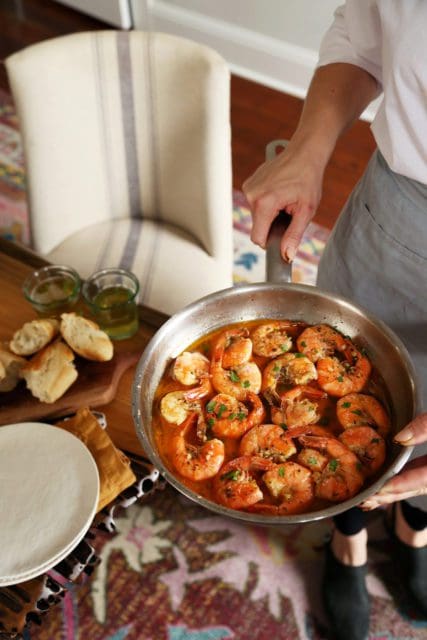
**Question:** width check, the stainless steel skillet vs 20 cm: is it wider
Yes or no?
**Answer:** Yes

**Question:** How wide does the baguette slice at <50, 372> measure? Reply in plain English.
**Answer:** It measures about 5.9 cm.

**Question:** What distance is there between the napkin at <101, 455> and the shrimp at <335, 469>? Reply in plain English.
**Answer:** I get 29.5 cm.

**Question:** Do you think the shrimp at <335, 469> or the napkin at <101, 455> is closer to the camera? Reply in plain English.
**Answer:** The shrimp, I think.

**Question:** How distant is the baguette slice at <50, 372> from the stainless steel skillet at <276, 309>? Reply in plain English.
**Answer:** My estimate is 28.5 cm.

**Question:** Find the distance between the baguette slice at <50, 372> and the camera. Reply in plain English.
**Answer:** 117.1 cm or so.

